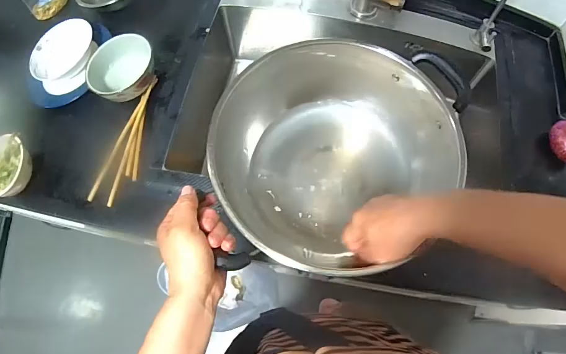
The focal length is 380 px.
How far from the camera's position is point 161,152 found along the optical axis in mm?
588

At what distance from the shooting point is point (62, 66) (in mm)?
610

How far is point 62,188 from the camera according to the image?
584mm

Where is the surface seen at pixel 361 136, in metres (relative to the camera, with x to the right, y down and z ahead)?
(0.103, -0.055, 0.500)

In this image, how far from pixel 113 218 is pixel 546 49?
91.7cm

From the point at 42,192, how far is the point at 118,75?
24.7cm

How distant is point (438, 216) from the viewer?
291 millimetres

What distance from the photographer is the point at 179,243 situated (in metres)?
0.317

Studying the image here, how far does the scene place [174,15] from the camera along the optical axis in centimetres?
68.9

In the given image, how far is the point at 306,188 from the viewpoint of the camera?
487mm

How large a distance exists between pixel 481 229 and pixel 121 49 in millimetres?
604

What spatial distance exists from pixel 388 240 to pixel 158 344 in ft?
0.742

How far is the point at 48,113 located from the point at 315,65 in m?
0.532

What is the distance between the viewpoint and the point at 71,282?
1206 millimetres

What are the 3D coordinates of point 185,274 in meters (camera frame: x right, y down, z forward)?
(-0.084, 0.082, 0.313)

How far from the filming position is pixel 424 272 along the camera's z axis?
0.536 meters

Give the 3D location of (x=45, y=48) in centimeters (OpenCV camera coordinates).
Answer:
(-46.1, -26.6, 61.6)
